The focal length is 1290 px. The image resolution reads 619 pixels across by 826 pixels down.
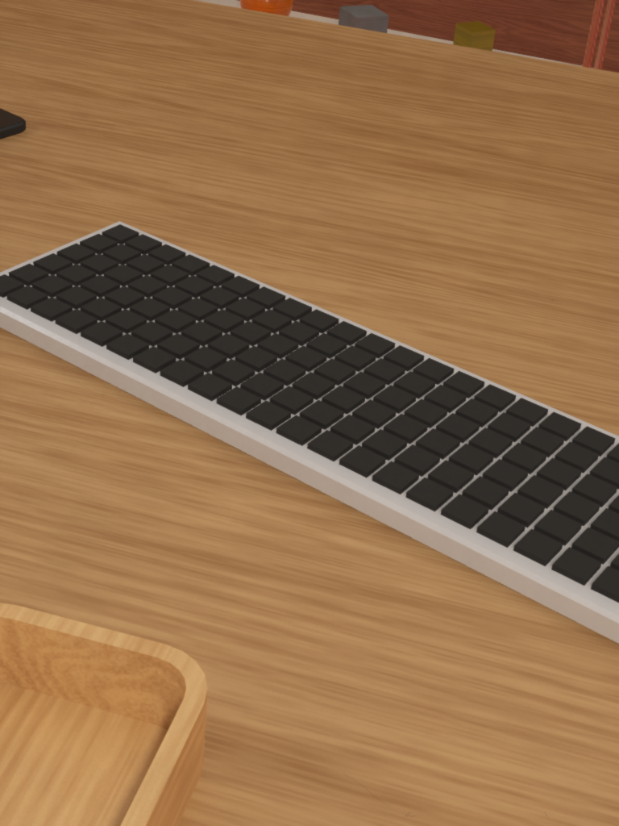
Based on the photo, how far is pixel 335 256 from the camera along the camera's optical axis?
32.77 inches

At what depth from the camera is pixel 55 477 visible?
2.010ft

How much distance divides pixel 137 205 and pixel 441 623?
43.0 cm

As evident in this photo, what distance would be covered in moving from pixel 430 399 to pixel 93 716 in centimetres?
26.0

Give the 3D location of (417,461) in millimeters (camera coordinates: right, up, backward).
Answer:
(52, -23, -619)

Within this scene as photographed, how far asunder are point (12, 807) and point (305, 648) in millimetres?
137

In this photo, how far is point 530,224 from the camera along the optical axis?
2.948 ft

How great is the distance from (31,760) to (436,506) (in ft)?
0.71

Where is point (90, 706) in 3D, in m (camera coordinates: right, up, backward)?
(-0.083, -0.111, -0.490)

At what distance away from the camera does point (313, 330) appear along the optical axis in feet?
2.35

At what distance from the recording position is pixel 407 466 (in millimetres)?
617

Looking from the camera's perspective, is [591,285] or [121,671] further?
[591,285]

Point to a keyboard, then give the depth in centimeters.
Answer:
[339, 411], 64.9 centimeters

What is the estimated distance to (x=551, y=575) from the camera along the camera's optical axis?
561 millimetres

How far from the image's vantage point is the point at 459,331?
764mm

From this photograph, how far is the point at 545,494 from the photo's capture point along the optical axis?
60.5cm

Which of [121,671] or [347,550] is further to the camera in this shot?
[347,550]

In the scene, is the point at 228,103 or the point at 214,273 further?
the point at 228,103
